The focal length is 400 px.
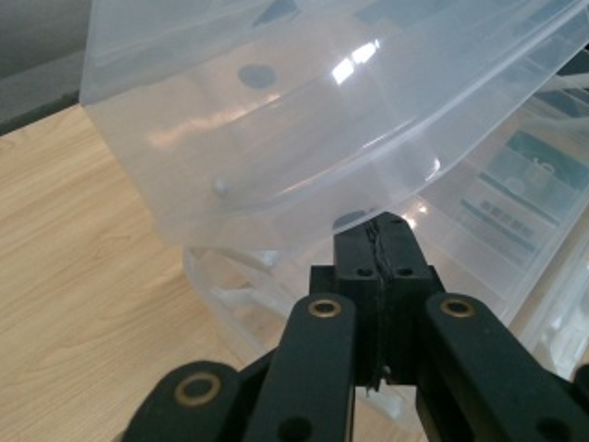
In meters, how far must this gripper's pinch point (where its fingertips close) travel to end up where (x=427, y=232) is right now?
0.273

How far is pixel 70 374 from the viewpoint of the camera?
28.9cm

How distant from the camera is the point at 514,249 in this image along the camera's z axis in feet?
1.060

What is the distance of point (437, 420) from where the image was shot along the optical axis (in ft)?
0.223

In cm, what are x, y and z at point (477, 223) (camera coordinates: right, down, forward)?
(16.1, 0.2, 33.9)

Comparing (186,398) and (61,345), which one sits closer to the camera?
(186,398)

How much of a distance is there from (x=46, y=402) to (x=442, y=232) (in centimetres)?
33.4

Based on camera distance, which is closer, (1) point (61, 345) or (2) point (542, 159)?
(1) point (61, 345)

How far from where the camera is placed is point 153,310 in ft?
1.045

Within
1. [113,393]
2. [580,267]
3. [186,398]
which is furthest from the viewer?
[113,393]

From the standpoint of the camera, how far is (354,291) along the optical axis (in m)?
0.081

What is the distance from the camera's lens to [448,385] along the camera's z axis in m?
0.066

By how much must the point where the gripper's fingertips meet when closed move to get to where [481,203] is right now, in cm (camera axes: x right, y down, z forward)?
(14.2, -2.2, 22.0)

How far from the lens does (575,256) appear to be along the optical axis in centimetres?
25.1

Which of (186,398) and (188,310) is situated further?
(188,310)

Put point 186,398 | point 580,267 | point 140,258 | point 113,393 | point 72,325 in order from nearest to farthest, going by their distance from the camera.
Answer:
point 186,398 → point 580,267 → point 113,393 → point 72,325 → point 140,258

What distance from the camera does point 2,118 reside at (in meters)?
1.112

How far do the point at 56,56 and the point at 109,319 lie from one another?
129.4 centimetres

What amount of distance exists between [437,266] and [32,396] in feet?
1.051

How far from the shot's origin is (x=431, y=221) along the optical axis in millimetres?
368

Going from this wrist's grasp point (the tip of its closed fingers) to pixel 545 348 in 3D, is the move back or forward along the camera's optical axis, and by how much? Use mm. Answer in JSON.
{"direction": "forward", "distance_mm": 120}

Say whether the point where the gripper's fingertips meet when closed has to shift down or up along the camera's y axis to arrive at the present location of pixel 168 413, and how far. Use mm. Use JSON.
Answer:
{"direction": "down", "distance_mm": 19}

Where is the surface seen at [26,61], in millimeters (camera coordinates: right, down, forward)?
(-813, -486, 1268)

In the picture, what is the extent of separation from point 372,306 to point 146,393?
25.7 centimetres

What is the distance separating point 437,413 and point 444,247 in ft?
1.016

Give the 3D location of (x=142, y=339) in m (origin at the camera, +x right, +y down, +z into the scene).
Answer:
(-0.112, 0.089, 0.305)

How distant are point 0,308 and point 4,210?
0.315ft
